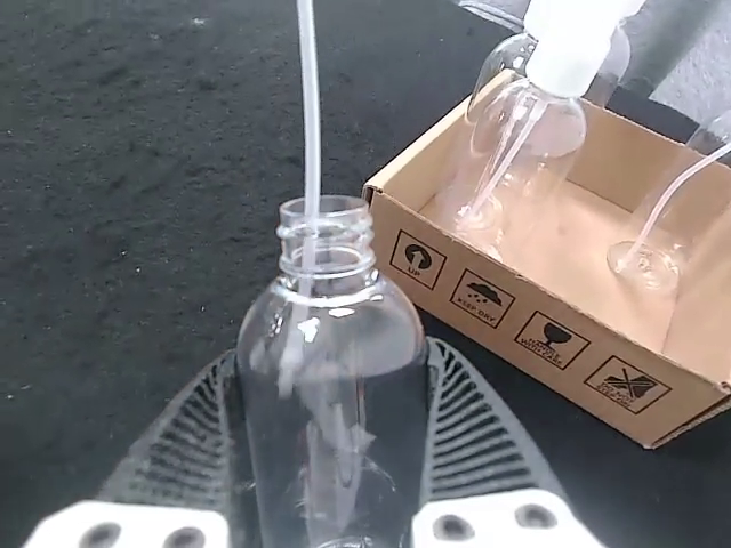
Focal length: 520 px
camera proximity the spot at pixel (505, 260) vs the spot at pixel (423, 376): the spot at pixel (423, 376)
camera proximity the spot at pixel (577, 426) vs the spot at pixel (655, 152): the spot at pixel (577, 426)
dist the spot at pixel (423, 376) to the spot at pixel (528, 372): 132 mm
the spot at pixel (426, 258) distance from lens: 223 mm
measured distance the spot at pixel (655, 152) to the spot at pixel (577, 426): 156 mm
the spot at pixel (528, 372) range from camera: 229 mm
